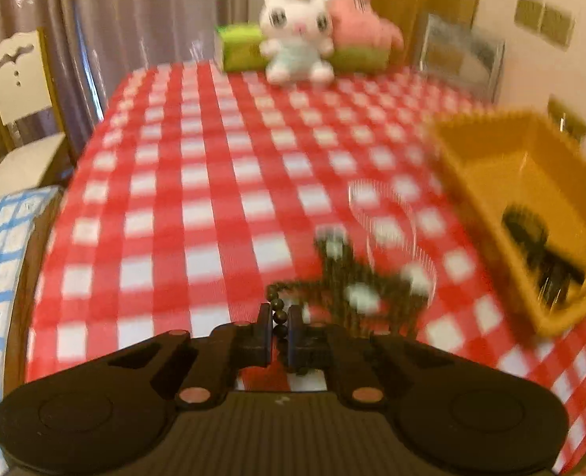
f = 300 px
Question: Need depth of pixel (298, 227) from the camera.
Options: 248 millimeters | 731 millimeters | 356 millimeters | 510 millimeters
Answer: 248 millimeters

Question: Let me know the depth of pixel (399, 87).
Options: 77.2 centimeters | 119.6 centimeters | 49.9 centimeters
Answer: 49.9 centimeters

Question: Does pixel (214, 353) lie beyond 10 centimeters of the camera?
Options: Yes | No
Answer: No

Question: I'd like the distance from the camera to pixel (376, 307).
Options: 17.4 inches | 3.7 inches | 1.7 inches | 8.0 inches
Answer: 8.0 inches

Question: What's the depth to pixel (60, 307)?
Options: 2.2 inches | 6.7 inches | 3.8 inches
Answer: 6.7 inches

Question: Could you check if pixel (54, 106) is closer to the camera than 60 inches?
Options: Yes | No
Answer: Yes

